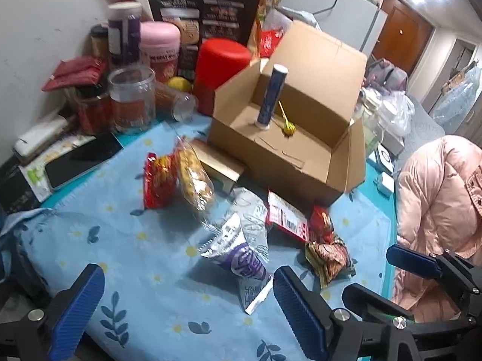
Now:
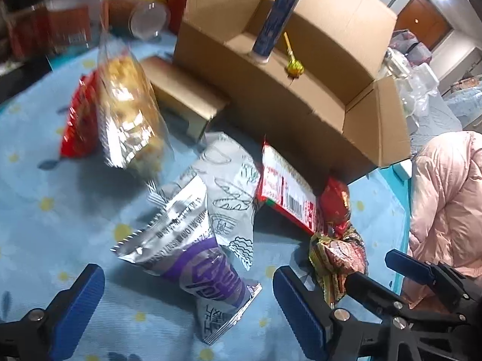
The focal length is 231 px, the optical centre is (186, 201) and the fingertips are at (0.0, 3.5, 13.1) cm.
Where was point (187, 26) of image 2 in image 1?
[216, 120]
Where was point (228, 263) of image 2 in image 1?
[255, 255]
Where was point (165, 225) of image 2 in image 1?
[221, 238]
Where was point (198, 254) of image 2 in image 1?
[240, 250]
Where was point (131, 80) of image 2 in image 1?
[195, 164]
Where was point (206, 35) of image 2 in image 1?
[228, 126]
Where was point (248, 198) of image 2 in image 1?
[262, 223]
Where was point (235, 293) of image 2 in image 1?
[260, 272]
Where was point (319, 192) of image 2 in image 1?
[309, 216]
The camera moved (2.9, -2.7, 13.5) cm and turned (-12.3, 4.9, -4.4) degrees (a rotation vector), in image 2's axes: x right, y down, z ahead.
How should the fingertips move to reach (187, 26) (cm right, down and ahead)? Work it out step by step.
In image 1: (216, 120)
Lens distortion: too large to triangulate
Depth ≈ 16.5 cm
Right of the camera ≈ 0.1 cm
Down from the camera ≈ -16.0 cm
From the fingertips = (right, down, depth) - fingertips = (0.1, -16.0, 16.5) - (0.0, 3.5, 13.1) = (0.1, -19.5, 3.4) cm
Would the fingertips close on that exact spot? no
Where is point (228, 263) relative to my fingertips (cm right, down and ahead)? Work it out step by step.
In image 1: (255, 255)
Lens distortion: small
Corrected for the turn = (255, 255) rotated by (12.3, -4.9, 4.4) degrees = (230, 208)
Disparity in y = 208 - 263 = -55 px
Pixels from centre = 208 - 201 = 7 px
Depth = (focal length · move down - pixels from centre · move ahead) / disparity = (231 · (-2.7) - 7 · 13.5) / (-55) = (-623.7 - 94.5) / (-55) = -718.2 / (-55) = 13.1 cm
Right of the camera = (x - centre x) · depth / focal length = (228 - 186) · 13.1 / 231 = 2.4 cm
Down from the camera = (y - centre y) · depth / focal length = (263 - 201) · 13.1 / 231 = 3.5 cm
From the fingertips = (right, down, depth) - fingertips = (2.4, 3.5, 13.1) - (0.0, 3.5, 13.1) = (2.4, 0.0, 0.0) cm
Would the fingertips close on that exact spot? maybe
